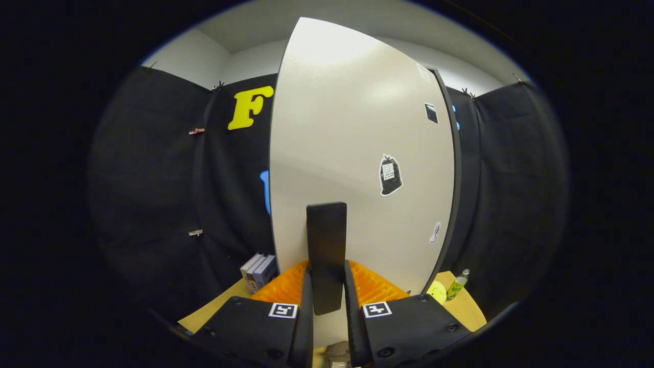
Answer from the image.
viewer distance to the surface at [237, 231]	0.797 meters
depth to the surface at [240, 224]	0.795 meters
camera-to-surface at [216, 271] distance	0.785 meters
